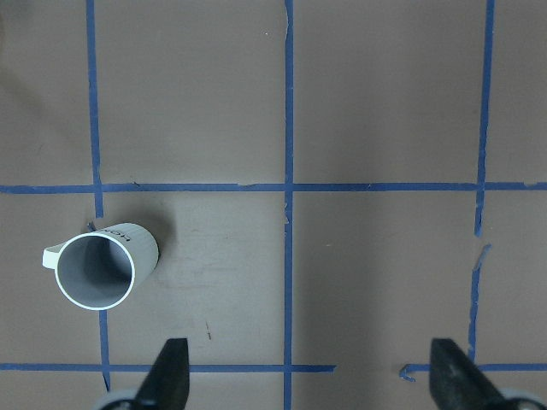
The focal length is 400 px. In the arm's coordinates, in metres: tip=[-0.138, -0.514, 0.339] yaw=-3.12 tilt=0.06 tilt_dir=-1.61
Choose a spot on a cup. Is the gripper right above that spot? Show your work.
Cup: pixel (101, 264)
Going straight down, the gripper lands at: (287, 237)
Gap right in the picture ≈ -0.237 m
Gap up in the picture ≈ -0.030 m
Picture right, in the arm's axes = (cos(yaw), sin(yaw)) = (cos(-3.12), sin(-3.12)) = (-1.000, -0.022)
Picture up, in the arm's axes = (-sin(yaw), cos(yaw)) = (0.022, -1.000)
Move = gap right × picture right + gap up × picture up = -0.237 × (-1.000, -0.022) + (-0.030) × (0.022, -1.000) = (0.236, 0.035) m
Target = tip + move = (-0.138, -0.514) + (0.236, 0.035) = (0.098, -0.479) m
Distance to move = √(0.236² + 0.035²) = 0.239 m
Lined up (within 0.02 m)? 0.239 ≥ 0.02, so no
